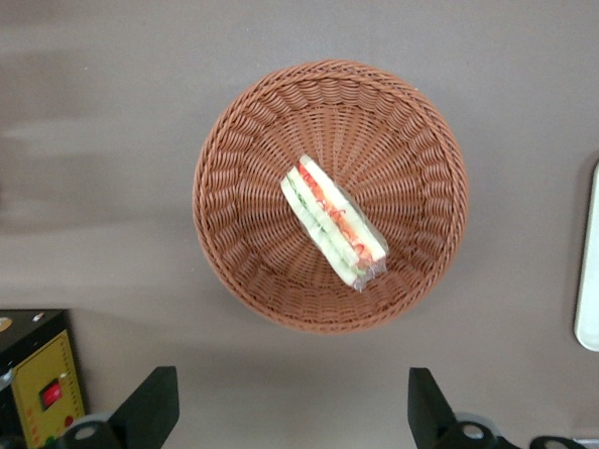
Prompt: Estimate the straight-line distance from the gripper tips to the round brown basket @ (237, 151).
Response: About 0.321 m.

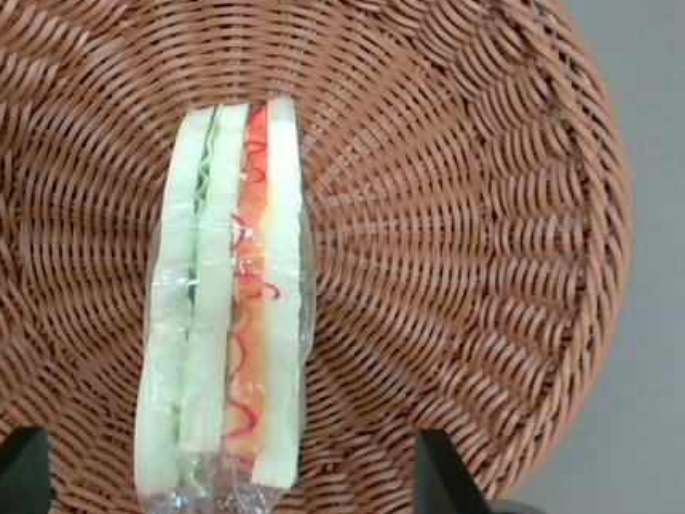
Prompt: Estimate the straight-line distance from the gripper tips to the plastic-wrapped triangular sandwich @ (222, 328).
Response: About 0.040 m.

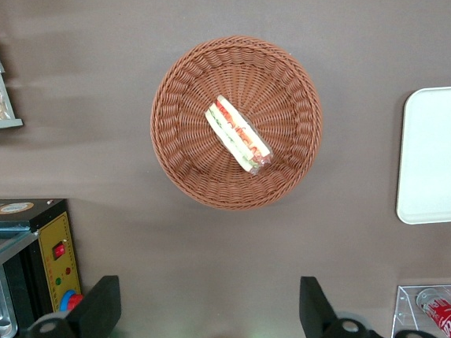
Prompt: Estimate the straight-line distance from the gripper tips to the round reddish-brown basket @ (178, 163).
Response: About 0.416 m.

